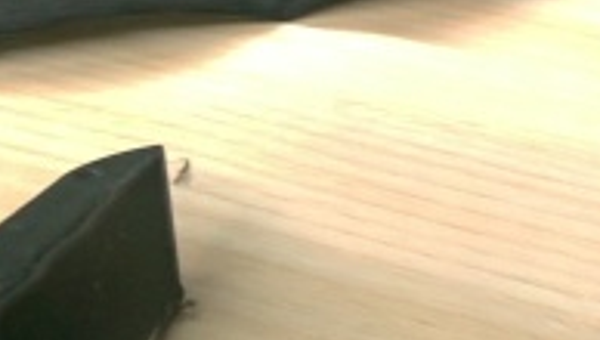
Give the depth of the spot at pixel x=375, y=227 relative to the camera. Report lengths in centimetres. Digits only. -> 10.4
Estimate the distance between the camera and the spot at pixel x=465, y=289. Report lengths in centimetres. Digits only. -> 9.8
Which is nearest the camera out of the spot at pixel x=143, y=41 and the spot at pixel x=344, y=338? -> spot at pixel x=344, y=338
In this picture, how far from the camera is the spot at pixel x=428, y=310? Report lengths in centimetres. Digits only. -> 9.8
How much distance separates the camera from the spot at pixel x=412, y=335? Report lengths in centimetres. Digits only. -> 9.7
